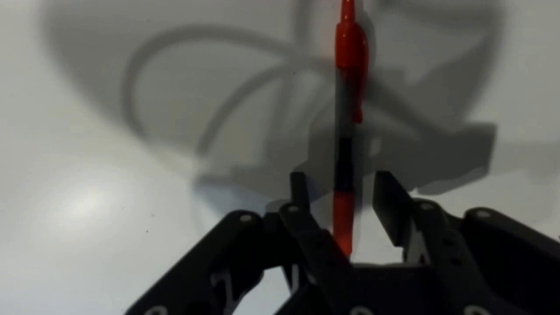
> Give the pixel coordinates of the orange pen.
(344, 126)
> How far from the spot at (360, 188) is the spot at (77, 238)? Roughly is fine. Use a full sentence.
The distance separating the spot at (77, 238) and the spot at (360, 188) is roughly 16 centimeters.
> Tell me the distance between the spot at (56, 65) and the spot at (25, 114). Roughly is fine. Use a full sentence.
The distance separating the spot at (56, 65) and the spot at (25, 114) is roughly 3 centimeters.
